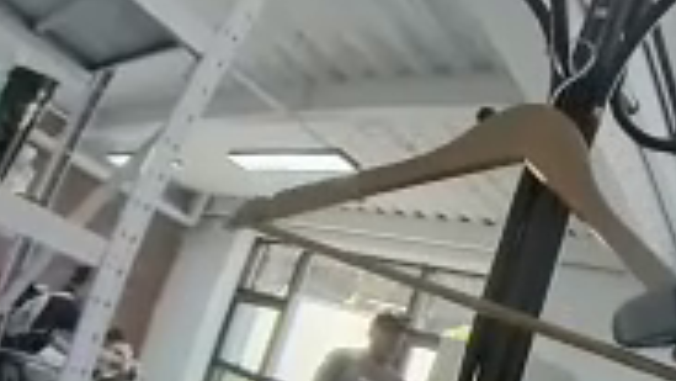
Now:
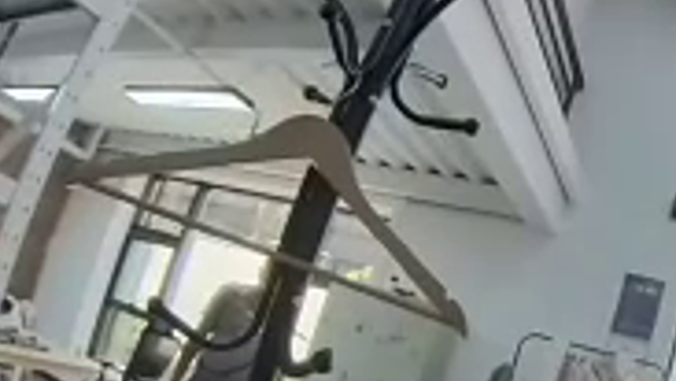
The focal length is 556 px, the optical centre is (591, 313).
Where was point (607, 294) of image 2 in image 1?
out of view
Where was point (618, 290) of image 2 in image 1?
out of view
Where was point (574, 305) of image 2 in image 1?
out of view
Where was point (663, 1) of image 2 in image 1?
out of view
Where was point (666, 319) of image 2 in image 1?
out of view
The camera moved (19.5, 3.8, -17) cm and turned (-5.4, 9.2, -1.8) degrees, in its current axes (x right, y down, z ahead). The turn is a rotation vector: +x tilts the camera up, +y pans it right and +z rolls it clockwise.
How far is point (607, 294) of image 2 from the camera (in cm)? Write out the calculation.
In image 1: out of view, so can't triangulate
Depth ≈ 397.7 cm
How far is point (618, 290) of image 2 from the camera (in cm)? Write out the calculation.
In image 1: out of view, so can't triangulate
Depth ≈ 397.6 cm
